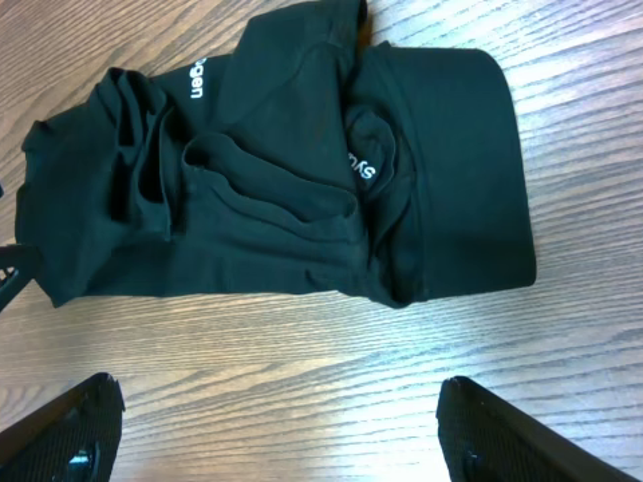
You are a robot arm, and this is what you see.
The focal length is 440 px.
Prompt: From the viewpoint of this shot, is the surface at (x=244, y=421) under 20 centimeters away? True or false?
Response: false

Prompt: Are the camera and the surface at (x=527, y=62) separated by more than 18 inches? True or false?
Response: false

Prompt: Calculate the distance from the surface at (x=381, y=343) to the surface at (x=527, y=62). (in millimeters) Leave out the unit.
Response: 198

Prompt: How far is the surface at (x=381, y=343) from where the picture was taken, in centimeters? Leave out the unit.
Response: 31.5

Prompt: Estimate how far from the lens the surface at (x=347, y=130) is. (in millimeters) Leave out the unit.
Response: 246

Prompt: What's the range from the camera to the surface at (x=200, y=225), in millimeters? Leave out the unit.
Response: 303

